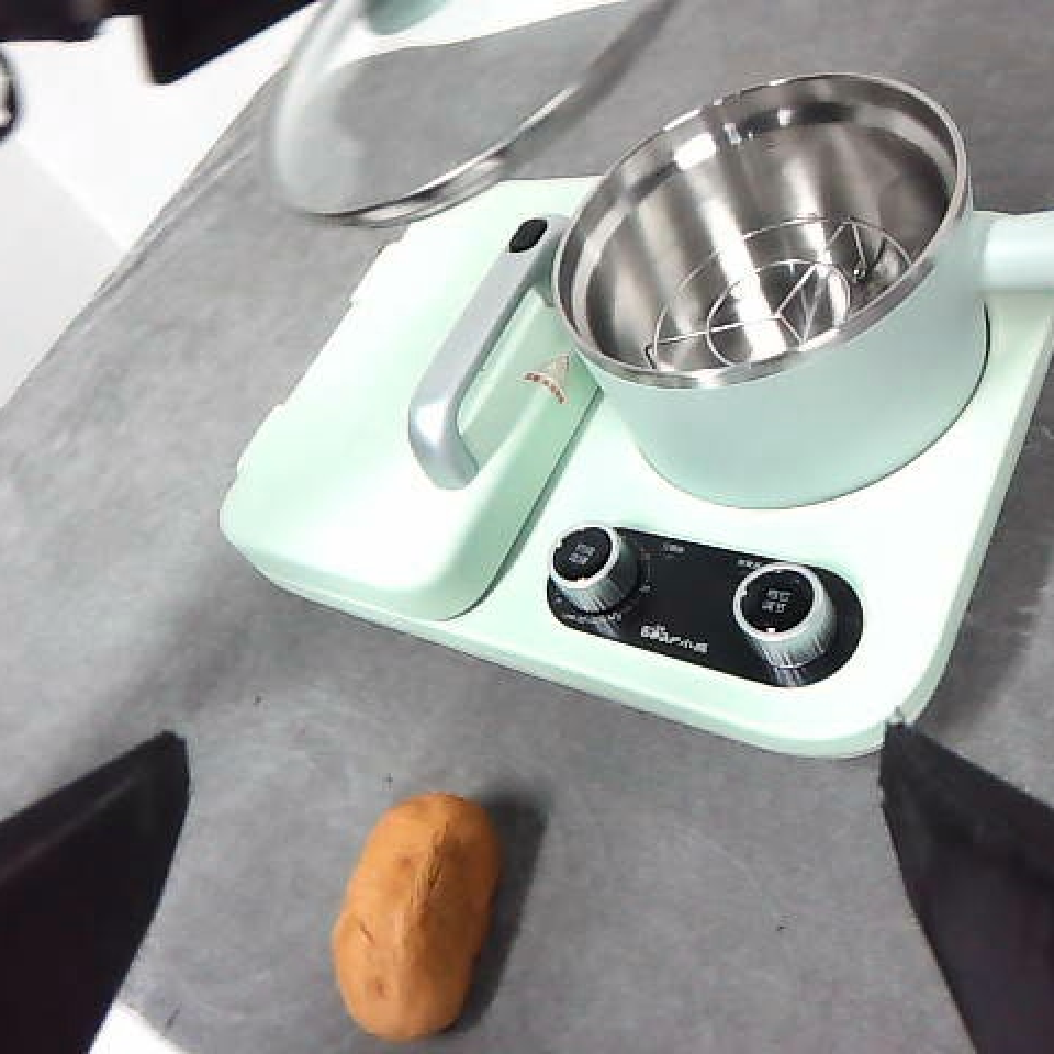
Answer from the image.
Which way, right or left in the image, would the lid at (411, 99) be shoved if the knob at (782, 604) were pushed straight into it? left
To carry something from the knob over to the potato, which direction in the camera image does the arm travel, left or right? left
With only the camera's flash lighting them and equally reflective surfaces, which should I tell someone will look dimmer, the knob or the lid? the lid
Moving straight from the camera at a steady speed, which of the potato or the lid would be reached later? the lid
